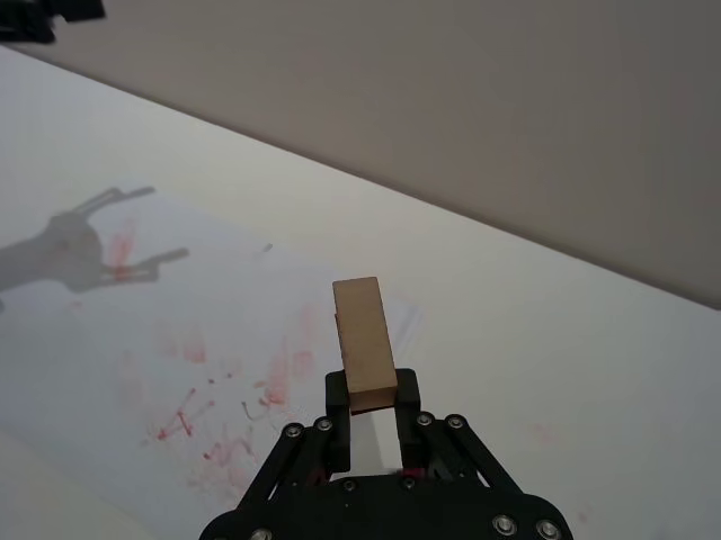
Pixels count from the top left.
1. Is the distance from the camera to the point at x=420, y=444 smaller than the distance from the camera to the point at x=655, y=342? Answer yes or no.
yes
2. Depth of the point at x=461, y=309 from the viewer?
Roughly 33.7 centimetres from the viewpoint.
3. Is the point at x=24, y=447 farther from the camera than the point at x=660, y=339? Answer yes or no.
no
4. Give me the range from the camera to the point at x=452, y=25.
33.8 centimetres, roughly.
